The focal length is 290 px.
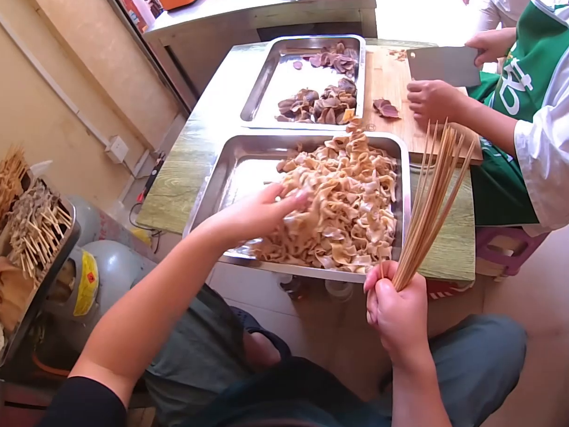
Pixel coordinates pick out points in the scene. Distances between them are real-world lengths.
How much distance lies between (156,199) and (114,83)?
758 mm

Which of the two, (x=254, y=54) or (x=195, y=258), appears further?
(x=254, y=54)

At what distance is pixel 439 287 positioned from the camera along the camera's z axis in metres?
0.771

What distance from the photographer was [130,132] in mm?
1101

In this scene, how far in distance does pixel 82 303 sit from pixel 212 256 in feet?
1.134

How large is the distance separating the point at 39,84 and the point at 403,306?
46.04 inches

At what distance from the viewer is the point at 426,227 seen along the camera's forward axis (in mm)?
279

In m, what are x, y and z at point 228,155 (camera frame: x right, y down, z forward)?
(-0.107, -0.110, 0.535)

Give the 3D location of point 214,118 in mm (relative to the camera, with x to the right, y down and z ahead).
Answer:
(-163, -221, 633)

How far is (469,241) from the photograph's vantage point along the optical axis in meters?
0.392

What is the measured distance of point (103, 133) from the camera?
0.976 m

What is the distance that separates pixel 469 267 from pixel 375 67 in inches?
18.95

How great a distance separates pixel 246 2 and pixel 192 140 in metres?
0.543

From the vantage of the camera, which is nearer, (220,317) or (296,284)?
(220,317)

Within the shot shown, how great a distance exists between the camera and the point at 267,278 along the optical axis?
3.809 feet

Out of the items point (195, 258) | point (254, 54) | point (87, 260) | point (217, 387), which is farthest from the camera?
point (254, 54)

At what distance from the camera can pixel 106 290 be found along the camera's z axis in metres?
0.507

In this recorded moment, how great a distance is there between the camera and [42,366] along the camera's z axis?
15.16 inches

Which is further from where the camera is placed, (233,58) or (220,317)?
(233,58)

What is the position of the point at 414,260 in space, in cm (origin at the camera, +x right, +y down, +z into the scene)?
(14.6, 5.4, 29.4)

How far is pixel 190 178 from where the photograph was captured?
0.572m

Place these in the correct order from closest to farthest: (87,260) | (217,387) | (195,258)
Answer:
(195,258), (217,387), (87,260)

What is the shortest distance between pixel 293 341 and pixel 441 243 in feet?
2.136
